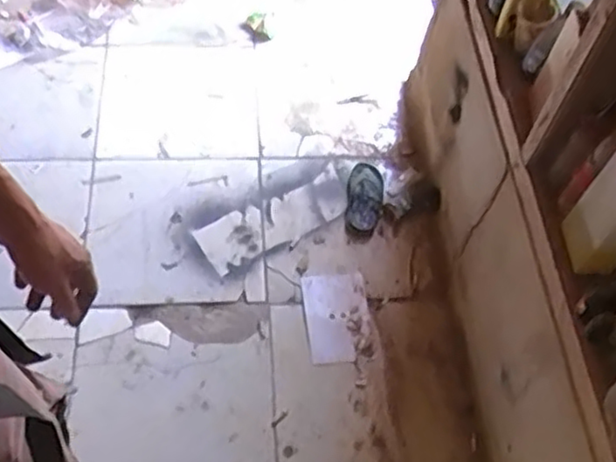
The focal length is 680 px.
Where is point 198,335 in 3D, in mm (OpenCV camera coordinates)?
(-229, 220, 1414)

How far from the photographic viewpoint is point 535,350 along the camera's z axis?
3.722ft

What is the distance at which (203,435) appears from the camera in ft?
4.255

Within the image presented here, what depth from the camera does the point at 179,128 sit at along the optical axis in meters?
1.714

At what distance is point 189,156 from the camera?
5.449ft

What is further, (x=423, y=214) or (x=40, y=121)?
(x=40, y=121)

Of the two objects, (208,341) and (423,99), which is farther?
(423,99)

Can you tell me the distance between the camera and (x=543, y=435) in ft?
3.600

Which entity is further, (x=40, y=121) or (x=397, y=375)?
(x=40, y=121)

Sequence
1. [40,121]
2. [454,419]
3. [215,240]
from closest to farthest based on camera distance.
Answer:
[454,419]
[215,240]
[40,121]

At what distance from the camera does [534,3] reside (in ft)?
3.949

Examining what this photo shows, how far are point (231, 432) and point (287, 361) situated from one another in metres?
0.201

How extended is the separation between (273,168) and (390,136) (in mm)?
324

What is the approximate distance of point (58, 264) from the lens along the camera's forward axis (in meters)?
0.635

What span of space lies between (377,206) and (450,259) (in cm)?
22.8

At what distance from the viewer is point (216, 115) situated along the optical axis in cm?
174.2

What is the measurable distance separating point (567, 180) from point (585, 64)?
181 mm

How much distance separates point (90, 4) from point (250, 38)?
0.447 metres

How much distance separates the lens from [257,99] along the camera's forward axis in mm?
1809

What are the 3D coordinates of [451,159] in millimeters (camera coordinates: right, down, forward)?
(317, -158, 1506)

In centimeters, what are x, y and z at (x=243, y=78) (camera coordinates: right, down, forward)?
(-17.4, -41.0, 184.2)

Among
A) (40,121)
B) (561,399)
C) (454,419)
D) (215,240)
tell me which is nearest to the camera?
(561,399)

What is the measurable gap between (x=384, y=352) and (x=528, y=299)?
1.168ft
